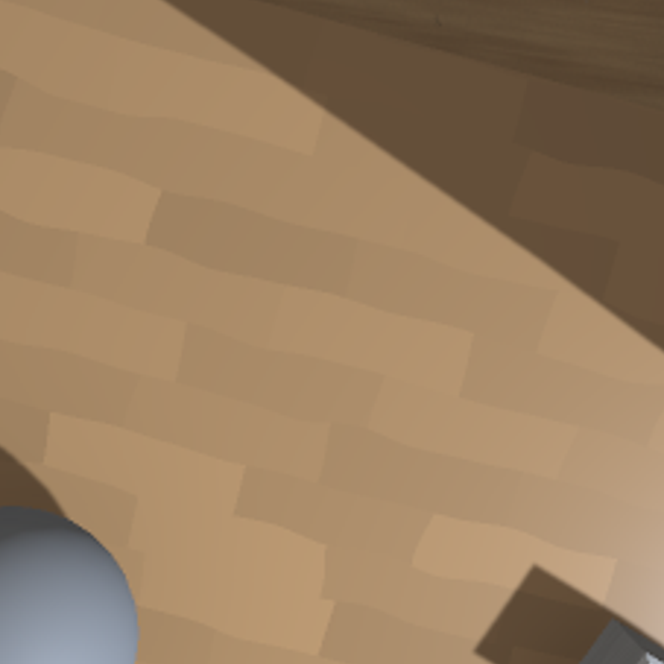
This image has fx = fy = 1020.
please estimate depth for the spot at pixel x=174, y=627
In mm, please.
243 millimeters
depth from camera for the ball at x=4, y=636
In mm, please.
186 millimeters
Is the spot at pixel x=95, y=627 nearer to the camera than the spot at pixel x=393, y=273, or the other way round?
the spot at pixel x=95, y=627
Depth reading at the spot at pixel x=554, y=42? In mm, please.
241 millimeters
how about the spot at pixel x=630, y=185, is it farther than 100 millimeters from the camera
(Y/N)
Y
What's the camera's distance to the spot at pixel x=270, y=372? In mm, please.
241 millimeters
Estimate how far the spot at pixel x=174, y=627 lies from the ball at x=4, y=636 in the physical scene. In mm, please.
63 millimeters
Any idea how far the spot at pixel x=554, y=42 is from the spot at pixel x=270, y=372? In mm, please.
95 millimeters
